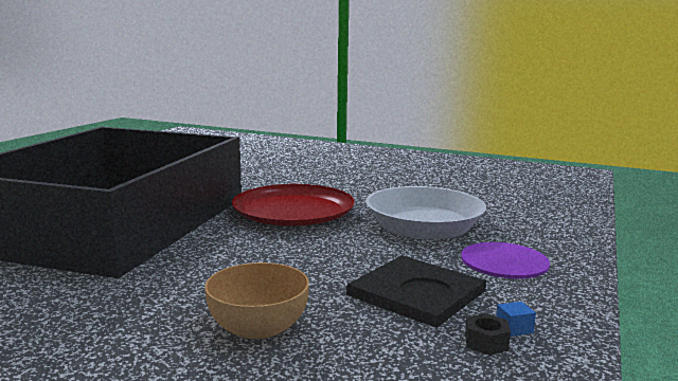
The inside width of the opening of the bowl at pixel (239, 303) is 8 cm.
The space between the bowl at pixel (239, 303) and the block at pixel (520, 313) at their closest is 16 cm.
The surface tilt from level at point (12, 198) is 90°.
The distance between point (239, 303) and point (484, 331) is 21 cm.
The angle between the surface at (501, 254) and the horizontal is 0°.
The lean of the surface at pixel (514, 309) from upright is 89°.
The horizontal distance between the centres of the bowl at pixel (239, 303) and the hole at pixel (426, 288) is 15 cm.
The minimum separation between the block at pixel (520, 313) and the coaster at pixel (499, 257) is 9 cm.
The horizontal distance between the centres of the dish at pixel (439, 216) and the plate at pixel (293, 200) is 17 cm.
